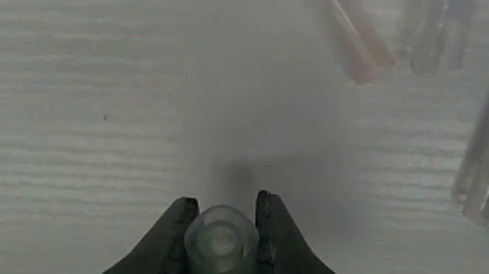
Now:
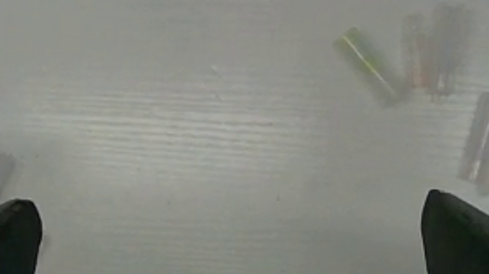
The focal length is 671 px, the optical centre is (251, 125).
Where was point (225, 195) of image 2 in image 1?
[35, 243]
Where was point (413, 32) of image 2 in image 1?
out of view
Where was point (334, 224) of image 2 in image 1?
out of view
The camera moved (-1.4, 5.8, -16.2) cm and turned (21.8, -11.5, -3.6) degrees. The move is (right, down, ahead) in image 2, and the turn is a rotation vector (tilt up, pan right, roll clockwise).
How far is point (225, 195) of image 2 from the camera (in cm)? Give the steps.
In image 1: (35, 243)
Lens distortion: small
Corrected for the turn = (35, 243) rotated by (-21.8, 11.5, 3.6) degrees = (141, 515)
Parallax in y = 515 − 195 = 320 px
Pixels from centre = 515 − 125 = 390 px
Depth = (focal length × move down − pixels from centre × move ahead) / parallax = (671 × 5.8 − 390 × (-16.2)) / 320 = (3891.8 − (-6318)) / 320 = 10209.8 / 320 = 31.9 cm
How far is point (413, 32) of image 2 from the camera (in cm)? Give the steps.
In image 1: out of view, so can't triangulate
Depth ≈ 30.4 cm
